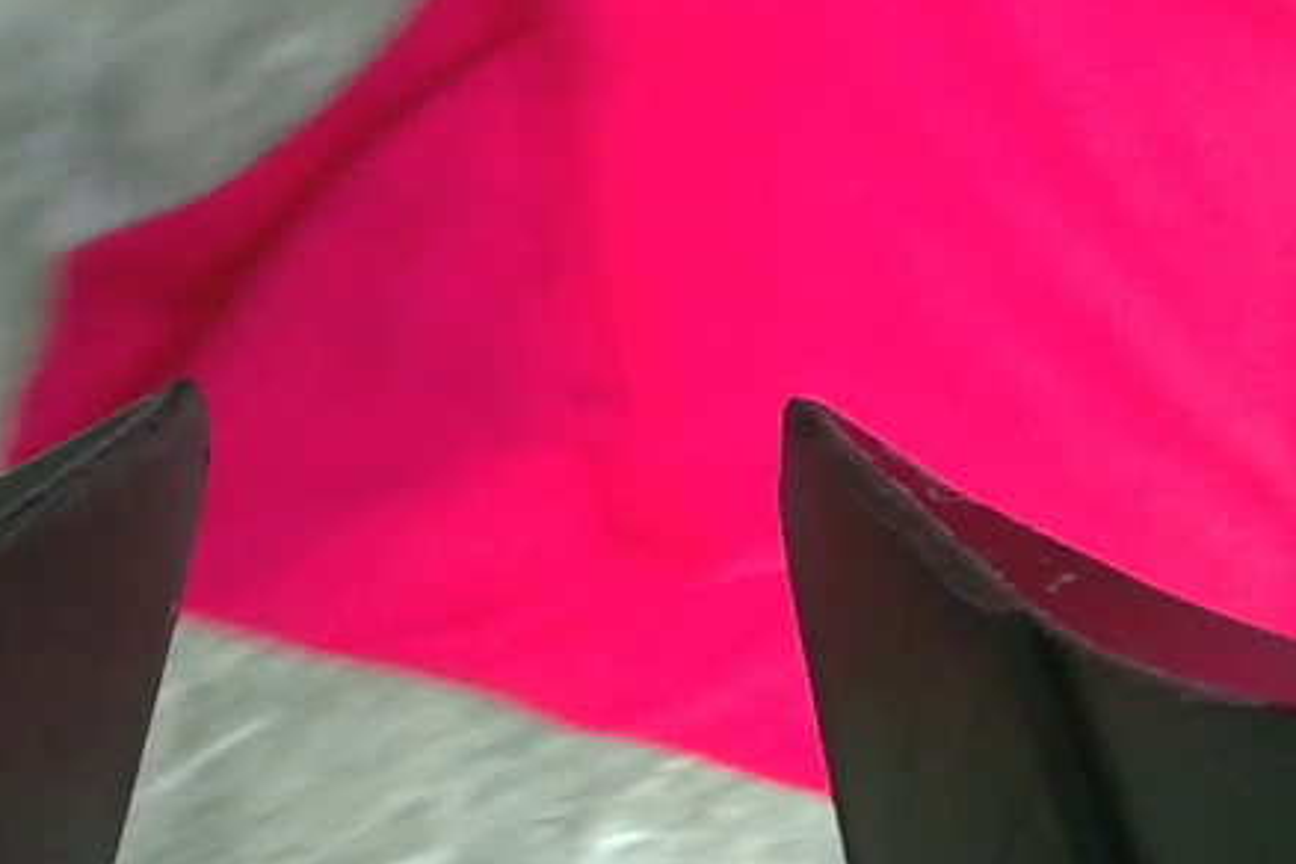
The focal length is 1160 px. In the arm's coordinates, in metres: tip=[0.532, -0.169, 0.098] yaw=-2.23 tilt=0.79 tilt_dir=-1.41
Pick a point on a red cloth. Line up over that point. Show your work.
Red cloth: at (880, 54)
Where the gripper would land: (272, 267)
Gap right in the image ~ 0.147 m
Gap up in the image ~ 0.029 m
Image right, in the arm's axes = (cos(yaw), sin(yaw)) = (cos(-2.23), sin(-2.23)) = (-0.612, -0.790)
Image up, in the arm's axes = (-sin(yaw), cos(yaw)) = (0.790, -0.612)
Move = gap right * image right + gap up * image up = 0.147 * (-0.612, -0.790) + 0.029 * (0.790, -0.612) = (-0.067, -0.134) m
Target = tip + move = (0.532, -0.169) + (-0.067, -0.134) = (0.465, -0.303) m
Length of the move = sqrt((-0.067)**2 + (-0.134)**2) = 0.150 m
Lined up already (within 0.02 m)? 0.150 >= 0.02, so no
